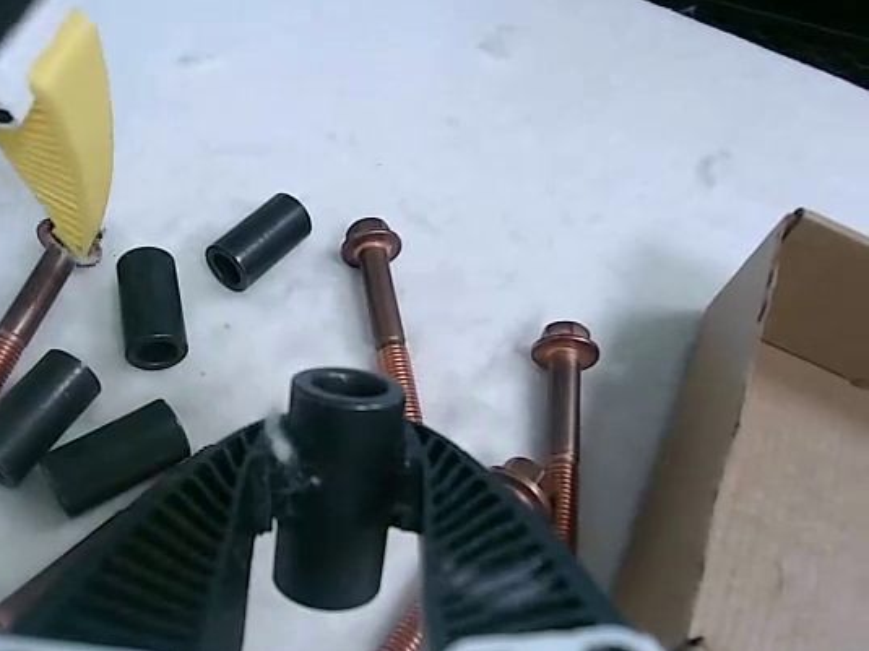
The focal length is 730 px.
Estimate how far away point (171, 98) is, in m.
0.283
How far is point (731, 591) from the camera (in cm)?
20.0
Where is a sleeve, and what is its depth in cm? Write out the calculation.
Pixel: (340, 520)
Endpoints: (334, 610), (342, 370)
Apparent span = sqrt((342 - 334)**2 + (610 - 370)**2) = 240 px
True span ~ 4.2 cm
Depth = focal length * true span / apparent span = 730 * 4.2 / 240 = 12.8 cm
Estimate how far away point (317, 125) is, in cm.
28.8
